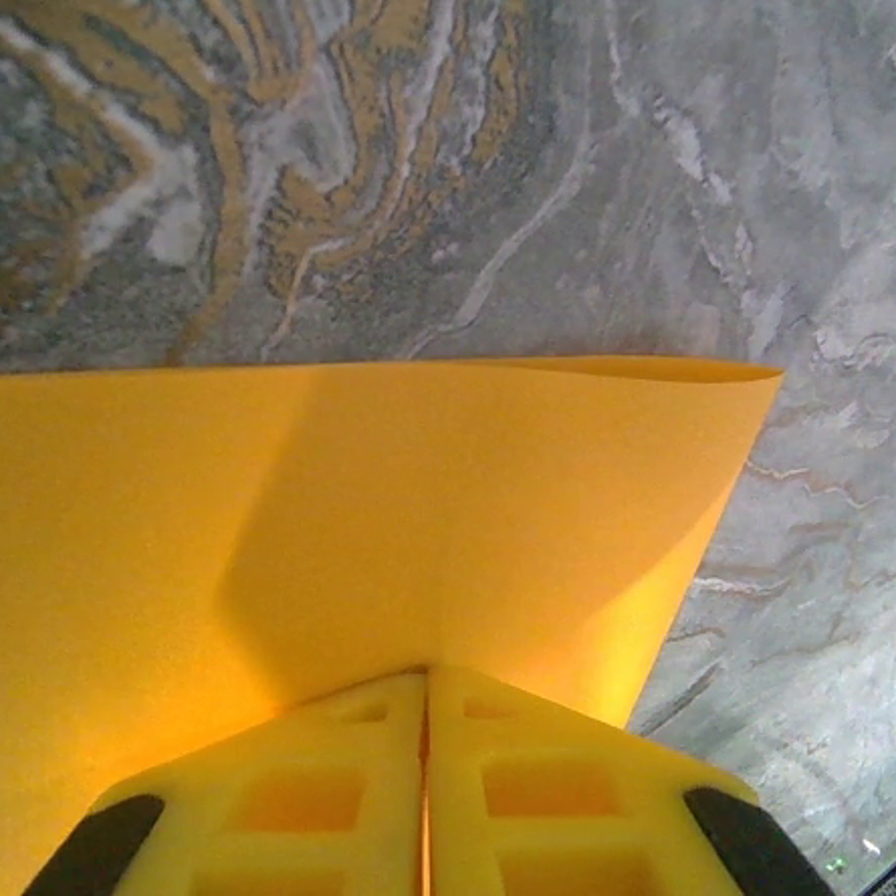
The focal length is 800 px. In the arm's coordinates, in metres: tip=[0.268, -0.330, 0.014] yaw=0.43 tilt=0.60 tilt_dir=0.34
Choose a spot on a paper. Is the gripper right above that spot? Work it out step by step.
Paper: at (43, 584)
Where the gripper would land: (416, 710)
Offset right in the image ≈ -0.034 m
Offset up in the image ≈ 0.036 m
Image right, in the arm's axes = (cos(yaw), sin(yaw)) = (cos(0.43), sin(0.43)) = (0.909, 0.417)
Image up, in the arm's axes = (-sin(yaw), cos(yaw)) = (-0.417, 0.909)
Move = offset right · image right + offset up · image up = -0.034 · (0.909, 0.417) + 0.036 · (-0.417, 0.909) = (-0.046, 0.019) m
Goal = tip + move = (0.268, -0.330) + (-0.046, 0.019) = (0.222, -0.311) m
Distance to move = √((-0.046)² + 0.019²) = 0.050 m
Lined up (within 0.02 m)? 0.050 ≥ 0.02, so no
